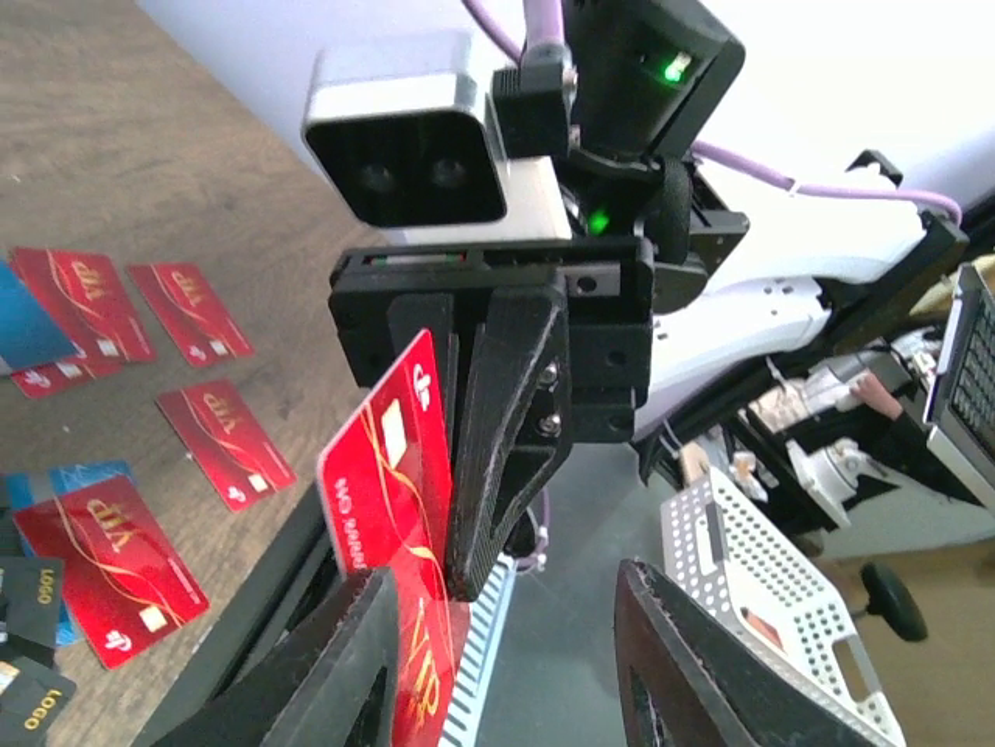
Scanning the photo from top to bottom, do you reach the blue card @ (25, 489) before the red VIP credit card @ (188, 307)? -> no
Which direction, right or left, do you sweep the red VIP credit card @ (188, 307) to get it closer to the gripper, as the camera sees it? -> right
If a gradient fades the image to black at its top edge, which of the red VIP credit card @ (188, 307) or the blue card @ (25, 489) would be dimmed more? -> the red VIP credit card
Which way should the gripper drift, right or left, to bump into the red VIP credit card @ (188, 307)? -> left
